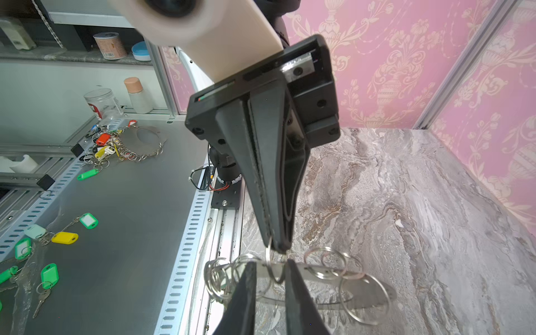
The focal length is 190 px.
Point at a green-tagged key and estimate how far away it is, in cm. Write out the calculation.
Pixel: (49, 272)
Edge pixels: (47, 265), (51, 287)
Size in pixels = sqrt((51 - 47)**2 + (287 - 265)**2) = 22 px
Physical size ~ 4.3 cm
Distance = focal length * physical size / size in pixels = 190 * 4.3 / 22 = 37.1 cm
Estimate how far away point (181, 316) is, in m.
0.326
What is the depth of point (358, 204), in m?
0.499
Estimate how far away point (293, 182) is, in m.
0.127
